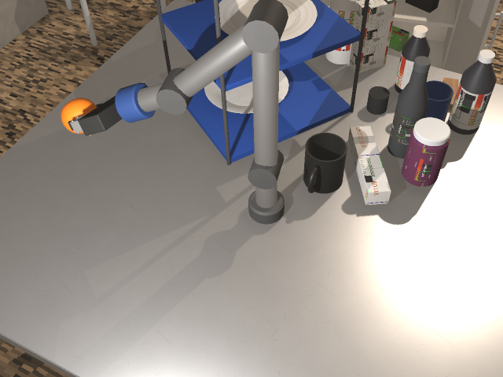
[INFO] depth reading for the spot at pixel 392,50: 267 cm
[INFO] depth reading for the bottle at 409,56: 128 cm
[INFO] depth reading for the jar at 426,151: 109 cm
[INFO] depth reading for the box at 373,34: 134 cm
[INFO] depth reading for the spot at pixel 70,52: 275 cm
